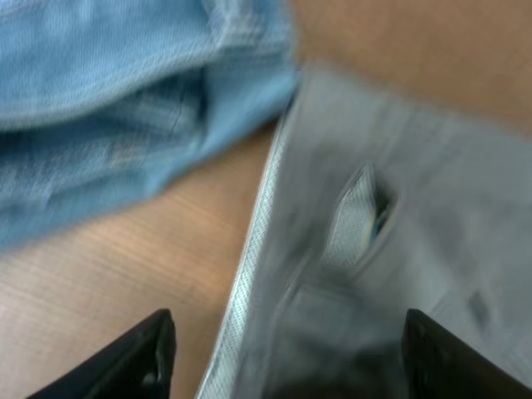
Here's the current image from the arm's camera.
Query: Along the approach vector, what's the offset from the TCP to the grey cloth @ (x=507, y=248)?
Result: 11.5 cm.
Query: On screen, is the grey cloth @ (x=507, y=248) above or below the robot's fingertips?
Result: Above.
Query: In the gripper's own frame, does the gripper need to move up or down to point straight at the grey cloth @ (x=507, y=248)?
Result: Down.
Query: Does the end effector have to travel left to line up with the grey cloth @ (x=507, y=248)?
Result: Nope.
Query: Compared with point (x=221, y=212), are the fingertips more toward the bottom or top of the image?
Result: Bottom.
